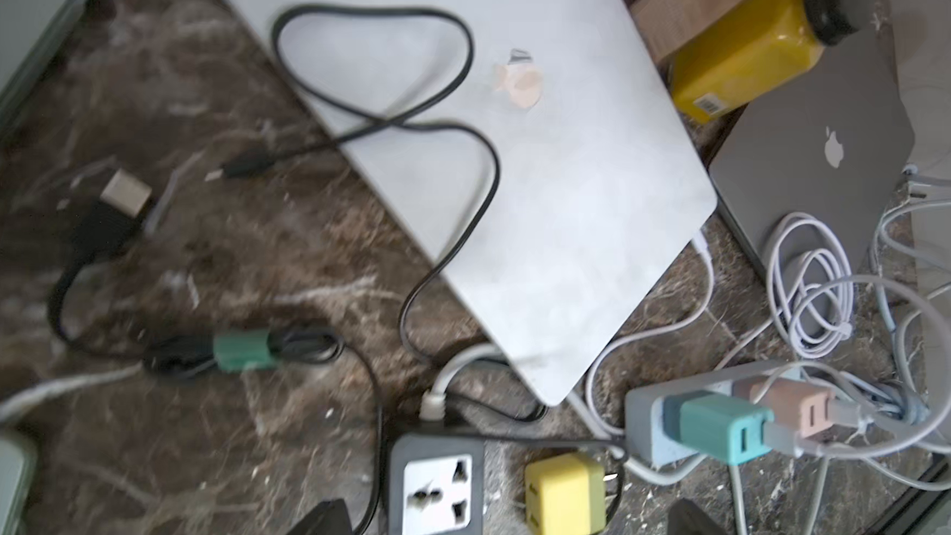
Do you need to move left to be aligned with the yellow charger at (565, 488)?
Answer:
no
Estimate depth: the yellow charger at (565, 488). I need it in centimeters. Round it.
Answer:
about 22 centimetres
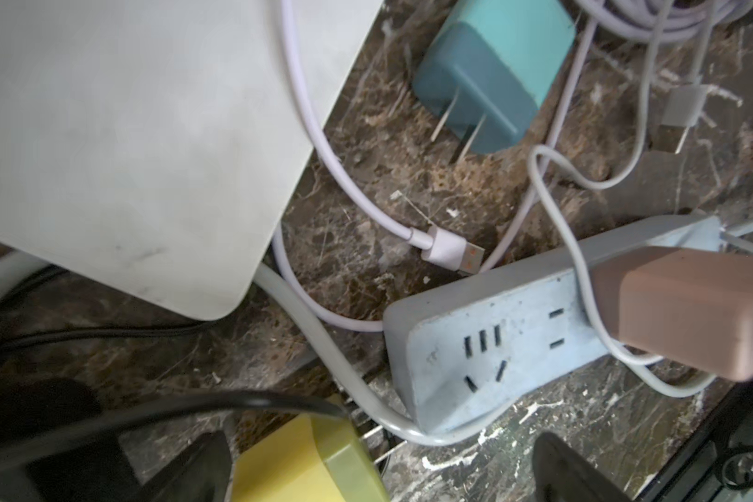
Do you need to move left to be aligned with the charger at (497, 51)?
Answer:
no
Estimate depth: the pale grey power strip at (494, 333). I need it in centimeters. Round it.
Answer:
about 11 centimetres
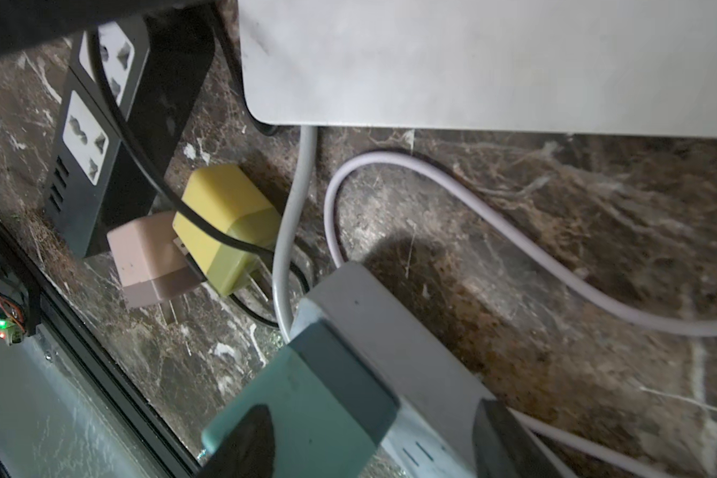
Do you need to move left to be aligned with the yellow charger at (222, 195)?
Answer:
yes
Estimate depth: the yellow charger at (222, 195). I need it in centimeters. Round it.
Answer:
about 16 centimetres
